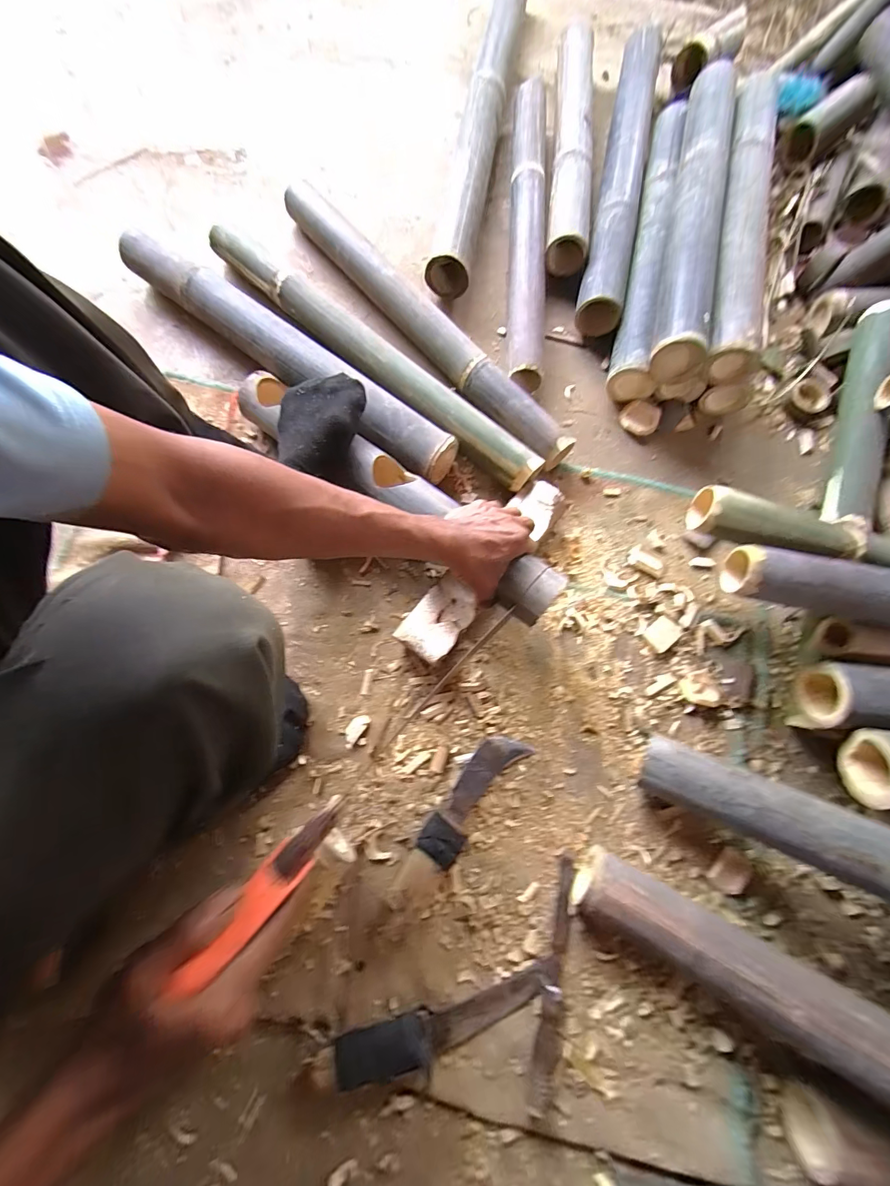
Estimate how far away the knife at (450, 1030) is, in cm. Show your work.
Edge pixels: (326, 1075), (557, 989)
Physical size parallel to the image plane ≈ 27.7 cm
Size in the image = sqrt((557 - 326)^2 + (1075 - 989)^2) = 246 px
Focal length ≈ 420 px
Distance = focal length * physical size / size in the image = 420 * 27.7 / 246 = 47.3 cm
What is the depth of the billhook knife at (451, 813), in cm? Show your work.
Edge pixels: (511, 739), (393, 909)
Physical size parallel to the image plane ≈ 25.9 cm
Size in the image = sqrt((511 - 393)^2 + (909 - 739)^2) = 207 px
Distance = focal length * physical size / size in the image = 420 * 25.9 / 207 = 52.6 cm
